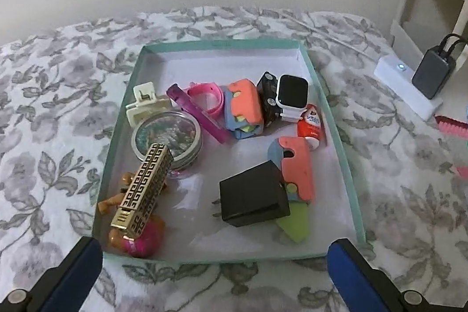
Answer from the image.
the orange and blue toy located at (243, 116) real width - 40 mm
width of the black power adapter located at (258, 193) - 56 mm
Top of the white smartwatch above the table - 50 mm
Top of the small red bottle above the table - 23 mm
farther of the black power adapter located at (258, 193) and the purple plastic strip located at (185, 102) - The purple plastic strip
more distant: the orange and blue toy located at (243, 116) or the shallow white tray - The orange and blue toy
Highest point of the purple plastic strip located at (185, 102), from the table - 52 mm
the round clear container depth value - 269 mm
